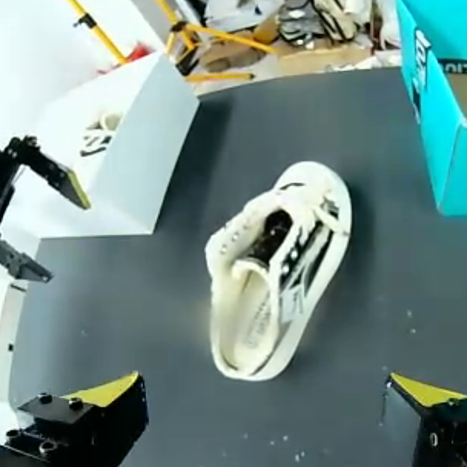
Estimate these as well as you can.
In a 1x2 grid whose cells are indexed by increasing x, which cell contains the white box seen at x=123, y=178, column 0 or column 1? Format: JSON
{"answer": "column 0"}

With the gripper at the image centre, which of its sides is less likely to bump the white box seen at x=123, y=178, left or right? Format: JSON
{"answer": "right"}

